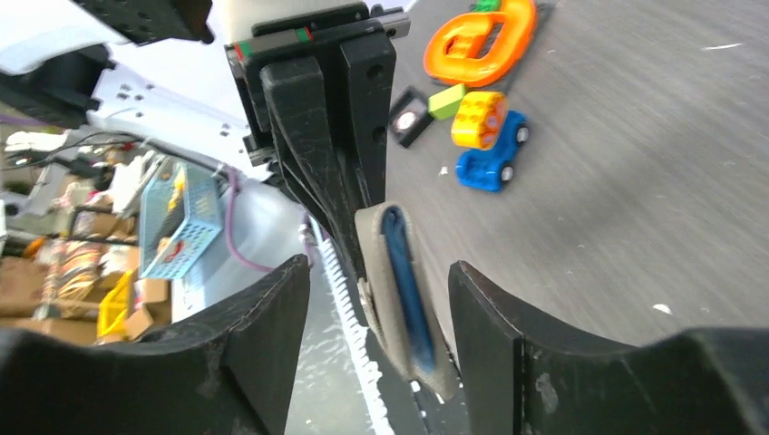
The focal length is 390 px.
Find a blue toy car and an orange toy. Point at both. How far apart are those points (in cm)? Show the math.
Blue toy car: pixel (484, 167), depth ~ 44.4 cm
Orange toy: pixel (452, 65), depth ~ 51.9 cm
Gap in the image plane ~ 14.7 cm
Depth gap = 51.9 - 44.4 = 7.5 cm
Distance = sqrt(gap in the image plane**2 + depth gap**2) = sqrt(14.7**2 + 7.5**2) = 16.5 cm
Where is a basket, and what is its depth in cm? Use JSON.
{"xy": [167, 266], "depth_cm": 85.5}
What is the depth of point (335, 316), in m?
0.552
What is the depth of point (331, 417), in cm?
50.2
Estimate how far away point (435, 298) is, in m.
0.461
